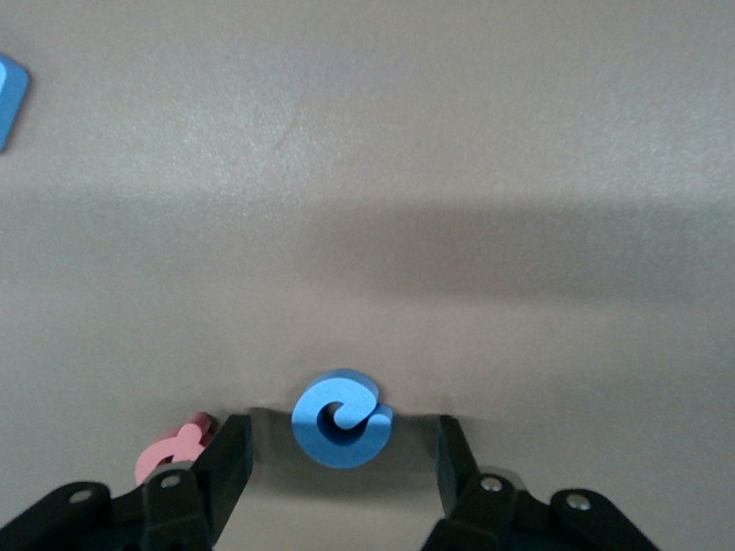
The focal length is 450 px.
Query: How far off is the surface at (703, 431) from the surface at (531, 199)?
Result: 96 mm
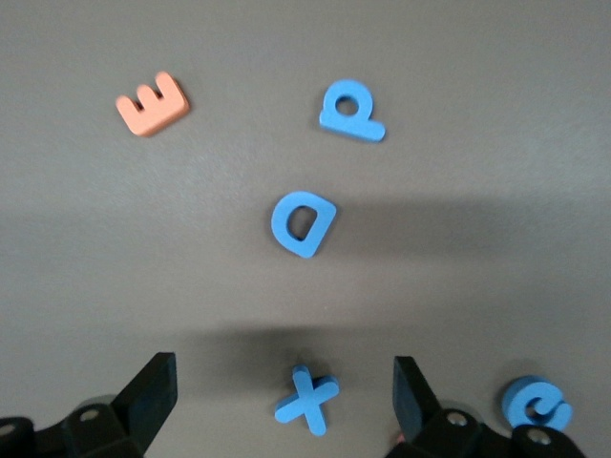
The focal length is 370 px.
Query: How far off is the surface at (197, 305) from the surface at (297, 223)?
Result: 70 mm
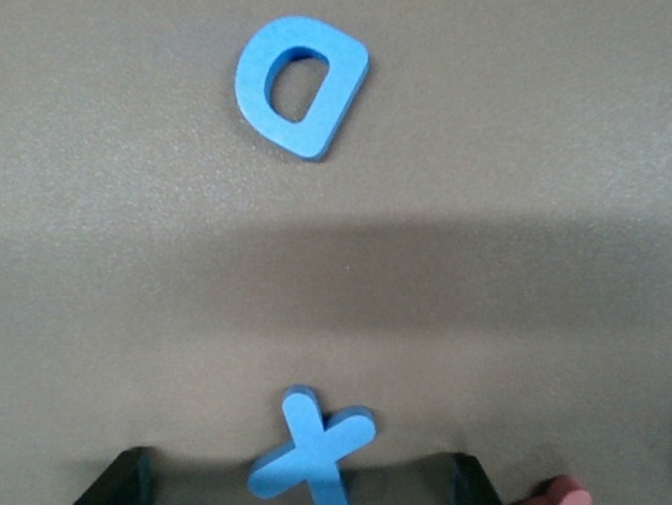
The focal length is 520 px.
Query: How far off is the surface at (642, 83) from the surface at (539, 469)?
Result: 107 mm
